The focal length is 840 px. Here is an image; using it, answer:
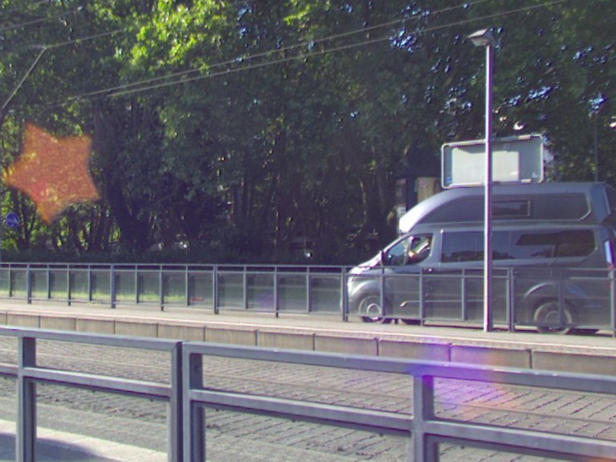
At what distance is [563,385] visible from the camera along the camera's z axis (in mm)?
10315

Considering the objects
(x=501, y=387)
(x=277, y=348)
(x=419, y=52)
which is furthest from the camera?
(x=419, y=52)

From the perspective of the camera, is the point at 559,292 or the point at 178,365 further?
the point at 559,292

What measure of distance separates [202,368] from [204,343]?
91.5 inches

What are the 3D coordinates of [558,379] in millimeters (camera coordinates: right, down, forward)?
(2850, 1698, 10678)

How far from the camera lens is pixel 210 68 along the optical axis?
26877mm

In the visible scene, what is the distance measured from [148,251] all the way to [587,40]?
2176 cm

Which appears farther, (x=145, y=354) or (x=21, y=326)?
(x=21, y=326)

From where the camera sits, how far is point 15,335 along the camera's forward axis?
15110 mm

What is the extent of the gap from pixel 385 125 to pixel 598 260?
12334 millimetres

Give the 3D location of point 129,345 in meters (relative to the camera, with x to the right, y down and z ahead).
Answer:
(-2.98, 1.86, 13.80)

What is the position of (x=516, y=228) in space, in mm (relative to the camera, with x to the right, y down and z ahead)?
(3541, -39, 15821)

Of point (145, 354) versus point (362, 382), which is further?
point (145, 354)

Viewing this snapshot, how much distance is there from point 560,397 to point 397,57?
1981 cm

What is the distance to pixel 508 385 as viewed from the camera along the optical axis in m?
10.2

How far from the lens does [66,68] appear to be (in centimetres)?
3268

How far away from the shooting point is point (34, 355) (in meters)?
12.1

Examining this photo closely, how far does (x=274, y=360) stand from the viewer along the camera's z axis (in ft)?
39.7

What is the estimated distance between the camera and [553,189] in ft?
51.5

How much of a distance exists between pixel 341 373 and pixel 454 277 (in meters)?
3.99

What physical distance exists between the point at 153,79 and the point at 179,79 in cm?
103

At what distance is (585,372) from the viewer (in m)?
10.5

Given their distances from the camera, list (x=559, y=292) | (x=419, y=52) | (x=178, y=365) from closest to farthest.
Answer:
(x=178, y=365) → (x=559, y=292) → (x=419, y=52)
